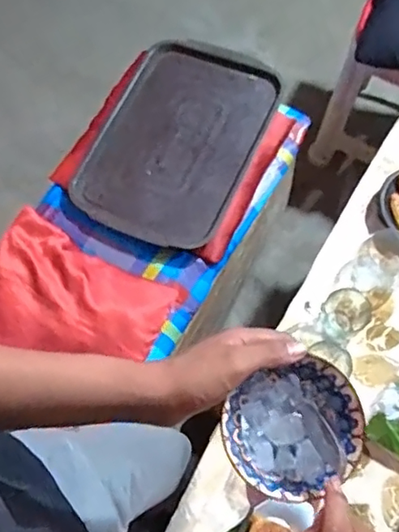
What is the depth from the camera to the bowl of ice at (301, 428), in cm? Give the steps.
Opposite edges: (307, 354), (307, 501)
Physical size across the view ≈ 11.8 cm
Size in pixels = 501 − 354 = 147 px
Focal length ≈ 540 px
Depth = focal length × physical size ÷ size in pixels = 540 × 11.8 ÷ 147 = 43.3 cm
